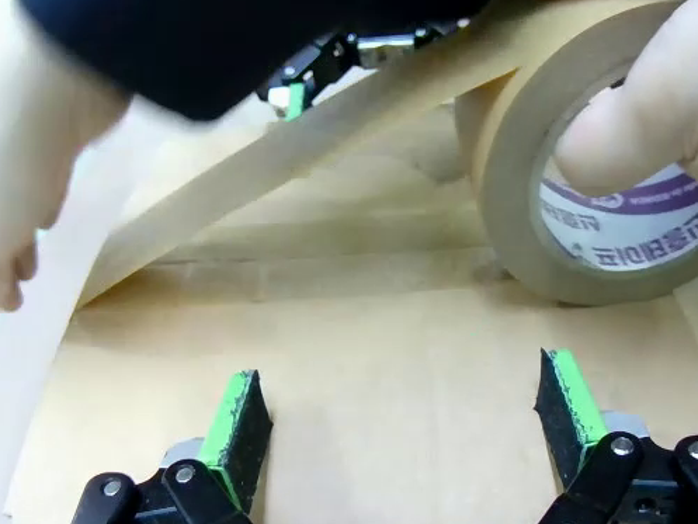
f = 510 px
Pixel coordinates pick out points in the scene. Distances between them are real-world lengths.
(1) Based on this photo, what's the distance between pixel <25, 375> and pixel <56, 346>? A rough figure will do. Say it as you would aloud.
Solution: three centimetres
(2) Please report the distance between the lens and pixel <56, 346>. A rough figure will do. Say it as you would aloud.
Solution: thirty-three centimetres
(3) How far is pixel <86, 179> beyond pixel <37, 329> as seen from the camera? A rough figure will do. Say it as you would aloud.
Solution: fifteen centimetres
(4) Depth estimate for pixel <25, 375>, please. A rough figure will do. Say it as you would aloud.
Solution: thirty-two centimetres
